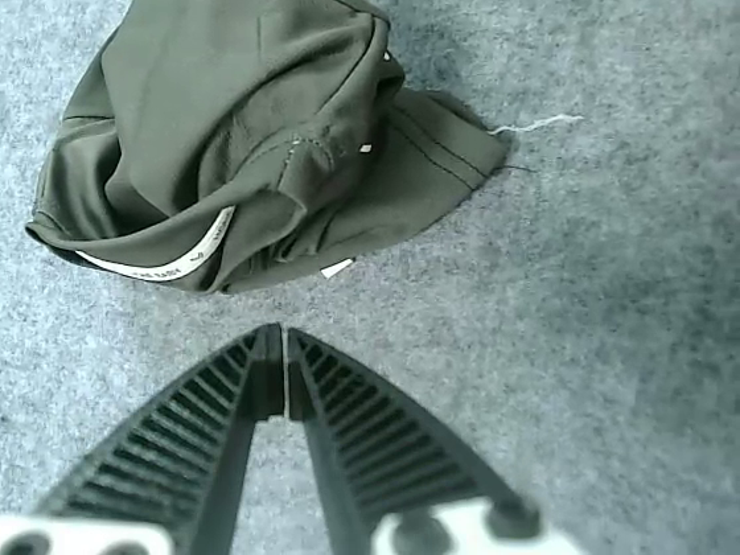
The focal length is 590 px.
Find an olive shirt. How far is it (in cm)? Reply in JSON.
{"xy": [239, 120], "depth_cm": 18.4}
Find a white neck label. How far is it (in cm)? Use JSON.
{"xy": [153, 271], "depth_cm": 21.5}
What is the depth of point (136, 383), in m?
0.272
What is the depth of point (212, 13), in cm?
18.8
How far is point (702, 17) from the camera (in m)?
0.202
